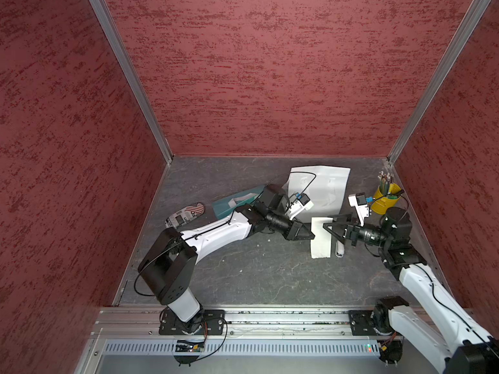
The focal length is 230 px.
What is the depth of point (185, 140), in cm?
119.0
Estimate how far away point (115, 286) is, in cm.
85.3
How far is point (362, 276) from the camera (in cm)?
85.9
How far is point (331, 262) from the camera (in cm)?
88.8
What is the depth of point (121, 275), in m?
0.89
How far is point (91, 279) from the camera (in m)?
0.73
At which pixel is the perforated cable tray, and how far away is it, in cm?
(110, 348), 71.5 cm
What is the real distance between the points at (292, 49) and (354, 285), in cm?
87.9
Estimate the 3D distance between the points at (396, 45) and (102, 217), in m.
1.19
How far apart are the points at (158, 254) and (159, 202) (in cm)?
68.0
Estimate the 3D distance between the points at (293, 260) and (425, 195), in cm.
64.8
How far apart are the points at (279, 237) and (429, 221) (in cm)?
64.2
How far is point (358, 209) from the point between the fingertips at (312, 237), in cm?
17.2
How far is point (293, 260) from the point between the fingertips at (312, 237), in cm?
19.4
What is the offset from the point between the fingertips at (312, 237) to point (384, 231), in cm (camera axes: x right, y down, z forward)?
17.5, -4.2, -11.0
